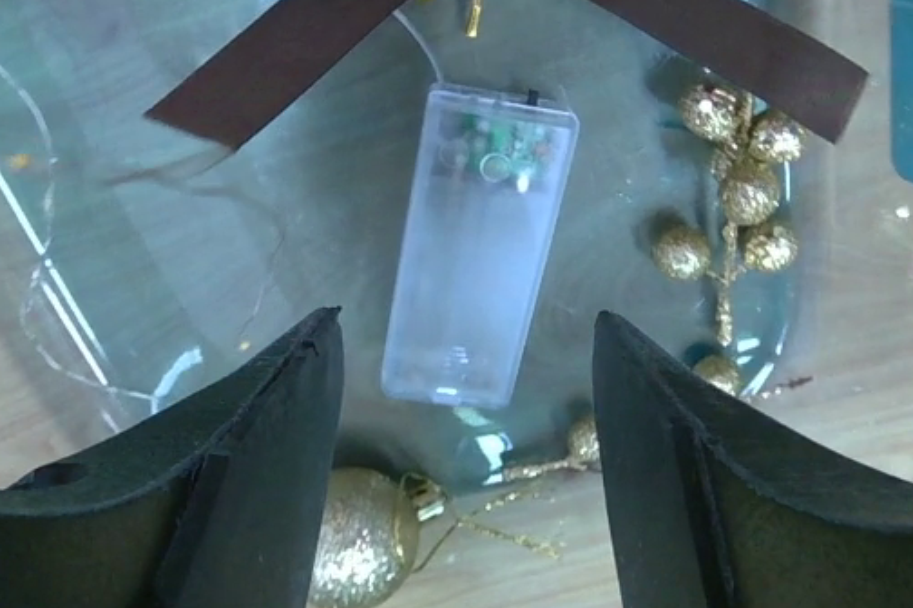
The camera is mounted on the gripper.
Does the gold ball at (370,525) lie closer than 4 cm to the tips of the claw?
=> nope
